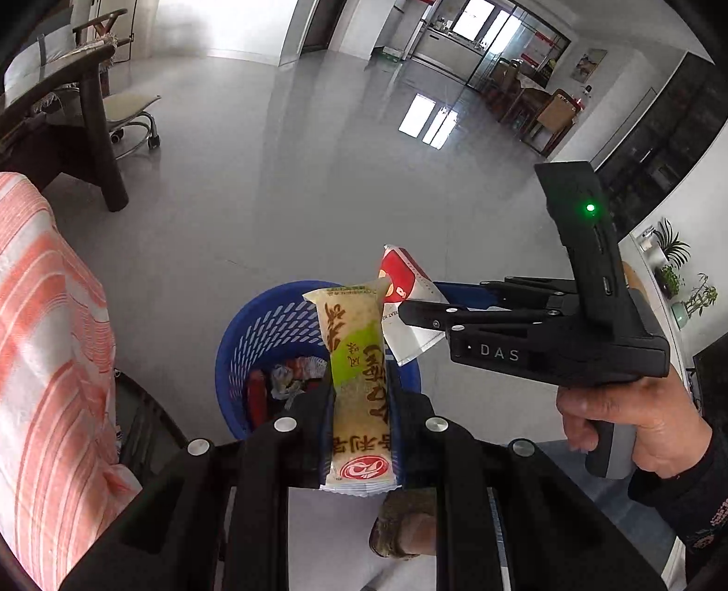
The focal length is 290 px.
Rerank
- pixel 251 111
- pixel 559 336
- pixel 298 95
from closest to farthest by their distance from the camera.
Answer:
pixel 559 336 < pixel 251 111 < pixel 298 95

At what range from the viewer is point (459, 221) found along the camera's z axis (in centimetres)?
107.5

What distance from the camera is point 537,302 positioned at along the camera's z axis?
175 mm

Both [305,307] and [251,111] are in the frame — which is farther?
[251,111]

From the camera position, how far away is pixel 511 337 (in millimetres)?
119

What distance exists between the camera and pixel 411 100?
1.861 meters

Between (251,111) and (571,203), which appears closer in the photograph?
(571,203)

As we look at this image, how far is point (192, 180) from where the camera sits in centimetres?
71.3

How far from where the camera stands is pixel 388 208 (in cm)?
94.3

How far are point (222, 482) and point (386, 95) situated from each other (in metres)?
2.269

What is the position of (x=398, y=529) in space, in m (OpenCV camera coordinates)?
(0.062, 0.405, 0.369)

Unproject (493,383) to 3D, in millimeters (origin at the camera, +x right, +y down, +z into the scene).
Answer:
(363, 244, 718)

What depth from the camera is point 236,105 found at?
3.385 ft

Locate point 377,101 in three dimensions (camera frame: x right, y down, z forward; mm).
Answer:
(90, -1285, 1576)

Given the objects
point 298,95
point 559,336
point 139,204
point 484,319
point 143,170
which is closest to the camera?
point 559,336

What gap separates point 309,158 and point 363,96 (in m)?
1.031

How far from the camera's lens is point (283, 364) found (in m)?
0.502

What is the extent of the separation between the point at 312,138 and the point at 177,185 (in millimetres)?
589

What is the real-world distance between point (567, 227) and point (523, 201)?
181.0cm

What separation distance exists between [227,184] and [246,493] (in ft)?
2.935

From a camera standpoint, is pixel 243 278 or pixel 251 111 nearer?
pixel 243 278

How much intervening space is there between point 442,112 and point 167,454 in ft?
8.590

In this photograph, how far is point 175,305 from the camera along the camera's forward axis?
1.720 feet
